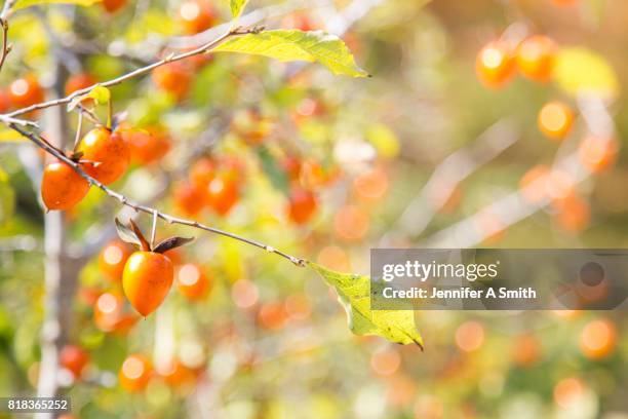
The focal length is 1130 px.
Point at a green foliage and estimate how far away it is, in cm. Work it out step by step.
Location: (298, 48)
Edges: (218, 46), (365, 73)
Apparent size = √((365 − 218)² + (73 − 46)²) = 149 px
True size ≈ 5.5 cm
Depth = focal length × true size / apparent size = 1130 × 5.5 / 149 = 41.7 cm
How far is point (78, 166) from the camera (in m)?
0.41
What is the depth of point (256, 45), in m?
0.42
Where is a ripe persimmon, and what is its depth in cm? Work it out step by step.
Location: (147, 269)
Edges: (131, 220), (149, 313)
Apparent size = √((149 − 131)² + (313 − 220)²) = 95 px
True size ≈ 3.4 cm
Depth = focal length × true size / apparent size = 1130 × 3.4 / 95 = 40.4 cm
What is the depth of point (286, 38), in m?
0.41
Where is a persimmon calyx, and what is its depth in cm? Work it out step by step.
Location: (143, 242)
Edges: (117, 231), (193, 239)
Apparent size = √((193 − 117)² + (239 − 231)²) = 76 px
True size ≈ 2.8 cm
Depth = focal length × true size / apparent size = 1130 × 2.8 / 76 = 41.6 cm
